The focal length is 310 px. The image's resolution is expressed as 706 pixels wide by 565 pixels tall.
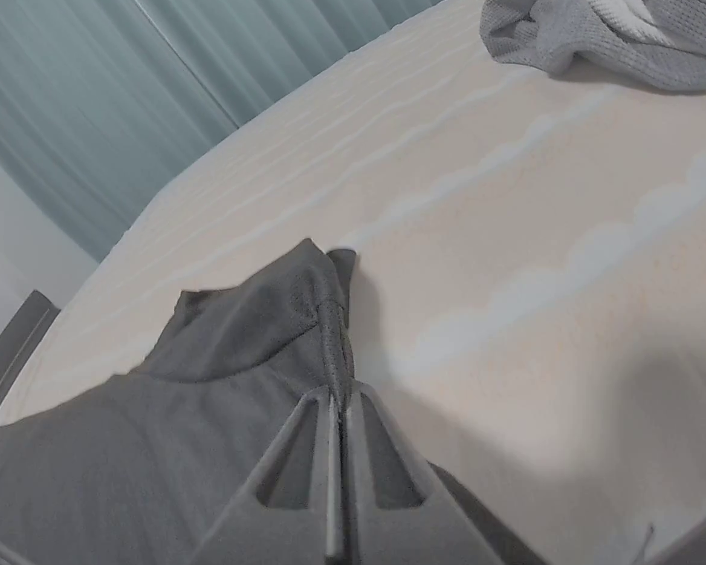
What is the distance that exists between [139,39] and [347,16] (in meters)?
0.919

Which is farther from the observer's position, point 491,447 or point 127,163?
point 127,163

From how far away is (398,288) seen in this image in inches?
4.96

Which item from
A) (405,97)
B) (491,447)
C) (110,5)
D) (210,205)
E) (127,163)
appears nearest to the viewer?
(491,447)

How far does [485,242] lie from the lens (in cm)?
11.5

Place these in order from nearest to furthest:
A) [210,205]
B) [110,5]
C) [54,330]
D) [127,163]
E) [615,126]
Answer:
[615,126] → [210,205] → [54,330] → [110,5] → [127,163]

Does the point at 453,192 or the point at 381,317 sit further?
the point at 453,192

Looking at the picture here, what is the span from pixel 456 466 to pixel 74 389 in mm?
358

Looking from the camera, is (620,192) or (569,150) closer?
(620,192)

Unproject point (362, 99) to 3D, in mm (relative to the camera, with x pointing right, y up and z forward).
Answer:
(14, 220, 338)

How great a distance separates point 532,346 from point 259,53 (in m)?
1.375

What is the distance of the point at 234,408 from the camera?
0.129m

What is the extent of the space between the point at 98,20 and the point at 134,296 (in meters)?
1.508

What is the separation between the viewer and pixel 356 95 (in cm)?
36.4

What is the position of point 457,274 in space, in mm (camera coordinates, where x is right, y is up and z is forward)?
(39, 2, 114)

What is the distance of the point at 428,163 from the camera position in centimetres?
17.0

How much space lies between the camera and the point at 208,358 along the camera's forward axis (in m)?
0.146

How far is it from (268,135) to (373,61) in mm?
242

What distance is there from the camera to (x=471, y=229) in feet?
0.404

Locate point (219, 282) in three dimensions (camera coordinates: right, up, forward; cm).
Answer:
(-9.6, -0.2, 21.6)

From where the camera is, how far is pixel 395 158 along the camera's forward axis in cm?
19.4

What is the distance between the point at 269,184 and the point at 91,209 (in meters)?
2.047

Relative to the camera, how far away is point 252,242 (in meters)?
0.231
